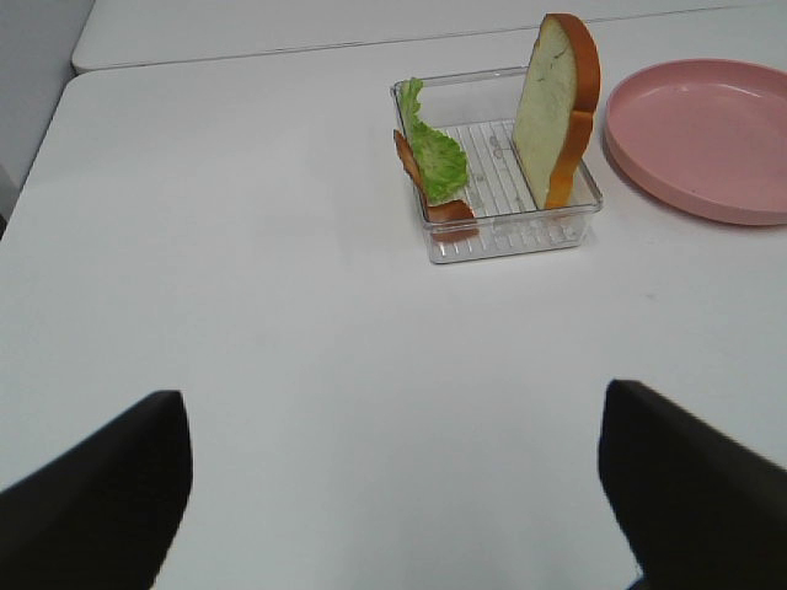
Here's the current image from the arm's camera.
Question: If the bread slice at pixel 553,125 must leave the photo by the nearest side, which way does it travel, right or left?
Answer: Right.

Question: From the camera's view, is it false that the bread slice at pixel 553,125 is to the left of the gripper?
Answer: Yes.

